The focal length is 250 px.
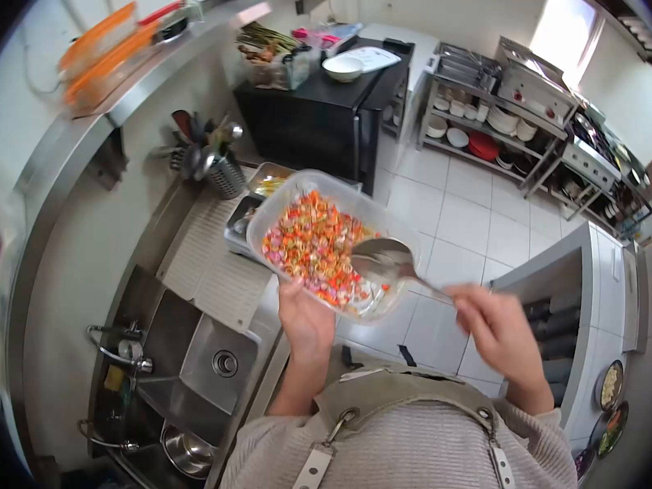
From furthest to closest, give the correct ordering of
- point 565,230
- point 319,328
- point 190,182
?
point 565,230, point 190,182, point 319,328

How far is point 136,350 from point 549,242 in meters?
2.61

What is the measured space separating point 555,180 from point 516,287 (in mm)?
1094

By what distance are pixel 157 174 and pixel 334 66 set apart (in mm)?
634

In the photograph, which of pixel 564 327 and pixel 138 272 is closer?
pixel 138 272

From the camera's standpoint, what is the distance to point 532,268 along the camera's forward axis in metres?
0.97

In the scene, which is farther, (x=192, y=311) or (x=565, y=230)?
(x=565, y=230)

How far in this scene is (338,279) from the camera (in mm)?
330

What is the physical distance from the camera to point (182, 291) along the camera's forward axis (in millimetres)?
693

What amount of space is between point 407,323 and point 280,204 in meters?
1.24

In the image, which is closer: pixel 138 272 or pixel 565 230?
pixel 138 272

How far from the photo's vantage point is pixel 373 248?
191mm

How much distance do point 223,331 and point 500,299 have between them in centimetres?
98.1

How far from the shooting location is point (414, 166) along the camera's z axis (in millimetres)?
1736

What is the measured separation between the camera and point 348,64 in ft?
1.80

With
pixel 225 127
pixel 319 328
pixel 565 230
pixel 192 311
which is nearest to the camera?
pixel 319 328

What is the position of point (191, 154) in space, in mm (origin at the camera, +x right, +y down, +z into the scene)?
(-334, -221, 522)

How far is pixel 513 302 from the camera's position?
18.6 cm

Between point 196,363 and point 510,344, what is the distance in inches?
43.71

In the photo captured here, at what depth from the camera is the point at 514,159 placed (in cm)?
148.5

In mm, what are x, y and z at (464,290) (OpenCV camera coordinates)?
(131, 44, 209)

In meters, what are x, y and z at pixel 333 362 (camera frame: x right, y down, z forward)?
(0.018, 0.322, 0.628)

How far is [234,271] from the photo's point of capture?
72.1 centimetres
